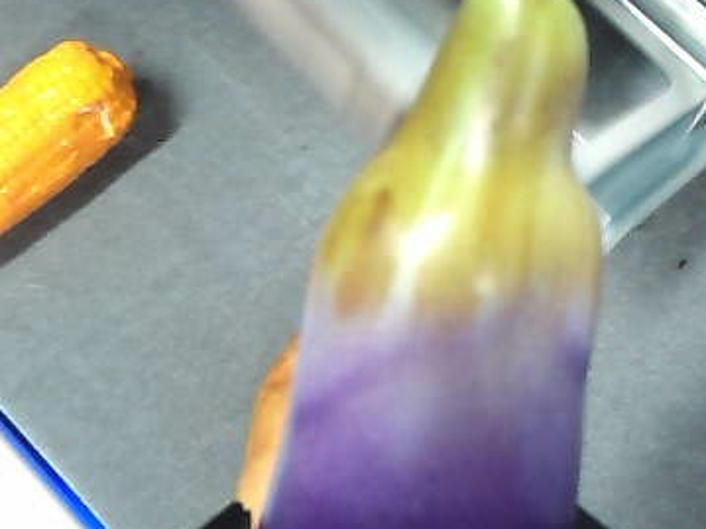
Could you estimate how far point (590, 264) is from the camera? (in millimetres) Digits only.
99
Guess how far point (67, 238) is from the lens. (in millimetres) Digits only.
392
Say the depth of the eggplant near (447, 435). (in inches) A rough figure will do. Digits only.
4
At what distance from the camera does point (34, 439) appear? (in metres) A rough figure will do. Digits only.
0.36
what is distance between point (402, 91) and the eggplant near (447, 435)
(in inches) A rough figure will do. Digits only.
13
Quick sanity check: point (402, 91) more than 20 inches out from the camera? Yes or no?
no
